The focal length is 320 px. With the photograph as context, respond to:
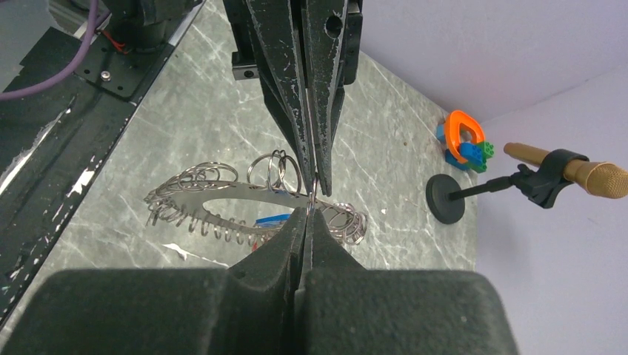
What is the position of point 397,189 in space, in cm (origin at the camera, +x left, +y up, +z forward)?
(-15.4, -2.7, 64.1)

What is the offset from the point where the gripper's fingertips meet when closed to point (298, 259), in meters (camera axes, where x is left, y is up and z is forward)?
(0.000, -0.005, -0.059)

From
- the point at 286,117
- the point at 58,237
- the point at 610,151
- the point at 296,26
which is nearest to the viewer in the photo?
the point at 296,26

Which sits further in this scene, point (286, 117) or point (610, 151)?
point (610, 151)

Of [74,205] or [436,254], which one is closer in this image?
[74,205]

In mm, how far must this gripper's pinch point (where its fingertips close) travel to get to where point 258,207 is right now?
344

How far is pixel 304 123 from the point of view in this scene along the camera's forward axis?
15.7 centimetres

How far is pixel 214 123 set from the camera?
1.584 ft

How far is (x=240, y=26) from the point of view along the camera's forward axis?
17.9 centimetres

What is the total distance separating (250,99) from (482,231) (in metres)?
0.580

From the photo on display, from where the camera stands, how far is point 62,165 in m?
0.370

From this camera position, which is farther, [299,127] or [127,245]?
[127,245]

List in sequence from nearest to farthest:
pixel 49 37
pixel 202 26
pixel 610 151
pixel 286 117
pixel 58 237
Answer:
pixel 286 117 < pixel 58 237 < pixel 49 37 < pixel 202 26 < pixel 610 151

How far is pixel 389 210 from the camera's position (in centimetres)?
61.5

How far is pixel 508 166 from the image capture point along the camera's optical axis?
74.9 centimetres

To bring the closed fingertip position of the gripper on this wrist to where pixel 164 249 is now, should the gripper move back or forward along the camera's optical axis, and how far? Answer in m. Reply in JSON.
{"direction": "forward", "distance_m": 0.252}

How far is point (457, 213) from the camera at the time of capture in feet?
2.280

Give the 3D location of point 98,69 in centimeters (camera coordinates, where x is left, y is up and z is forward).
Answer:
(28.5, 13.8, 41.1)

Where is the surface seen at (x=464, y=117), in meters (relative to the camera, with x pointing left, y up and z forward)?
(-0.348, 0.141, 0.769)

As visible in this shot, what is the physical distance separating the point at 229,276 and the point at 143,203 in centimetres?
42.4

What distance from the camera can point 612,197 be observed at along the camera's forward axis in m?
0.425

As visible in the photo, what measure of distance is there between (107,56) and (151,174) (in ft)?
0.549

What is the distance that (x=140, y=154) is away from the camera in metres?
0.418

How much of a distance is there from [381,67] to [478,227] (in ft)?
1.406

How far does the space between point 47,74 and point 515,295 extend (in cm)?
82.1

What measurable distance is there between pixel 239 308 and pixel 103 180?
1.415ft

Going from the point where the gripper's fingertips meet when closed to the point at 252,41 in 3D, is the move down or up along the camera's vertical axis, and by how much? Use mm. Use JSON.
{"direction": "up", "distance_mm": 91}
